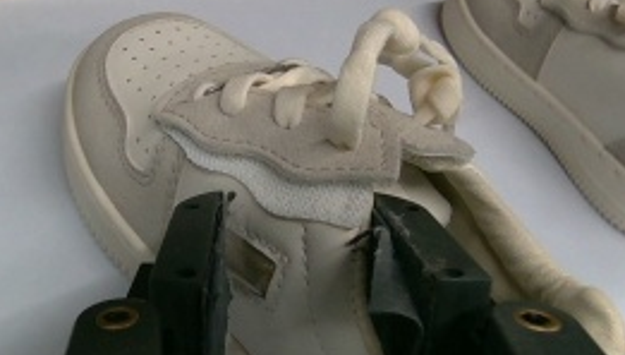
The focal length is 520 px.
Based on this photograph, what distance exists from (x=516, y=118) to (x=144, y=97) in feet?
0.658

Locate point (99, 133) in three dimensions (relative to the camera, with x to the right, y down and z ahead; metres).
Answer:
(-0.054, -0.011, 0.127)

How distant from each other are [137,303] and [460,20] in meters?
0.249

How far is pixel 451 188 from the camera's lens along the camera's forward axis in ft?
0.380

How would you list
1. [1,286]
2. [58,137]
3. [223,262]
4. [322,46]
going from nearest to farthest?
1. [223,262]
2. [1,286]
3. [58,137]
4. [322,46]

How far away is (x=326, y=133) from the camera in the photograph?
102 millimetres

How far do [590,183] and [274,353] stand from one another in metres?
0.200

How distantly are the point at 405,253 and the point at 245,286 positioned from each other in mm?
33

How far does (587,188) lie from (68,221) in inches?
8.66

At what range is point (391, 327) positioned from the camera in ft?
0.268

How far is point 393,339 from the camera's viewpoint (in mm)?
83

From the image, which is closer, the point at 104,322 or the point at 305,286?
the point at 104,322

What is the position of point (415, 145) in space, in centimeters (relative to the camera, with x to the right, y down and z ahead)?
(2.0, -0.6, 10.4)

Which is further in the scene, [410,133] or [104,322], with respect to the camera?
[410,133]

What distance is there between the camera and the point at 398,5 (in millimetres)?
296

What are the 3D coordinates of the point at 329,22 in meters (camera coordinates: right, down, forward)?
(0.007, -0.075, 0.260)

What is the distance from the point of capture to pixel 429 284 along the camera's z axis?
0.075m

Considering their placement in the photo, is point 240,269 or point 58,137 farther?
point 58,137

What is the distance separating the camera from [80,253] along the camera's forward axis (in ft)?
0.458

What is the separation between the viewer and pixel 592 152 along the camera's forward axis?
0.243m

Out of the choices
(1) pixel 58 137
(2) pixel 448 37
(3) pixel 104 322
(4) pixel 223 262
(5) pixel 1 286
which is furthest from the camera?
(2) pixel 448 37

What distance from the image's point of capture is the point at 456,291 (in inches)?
2.92

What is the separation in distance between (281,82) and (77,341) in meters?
0.075
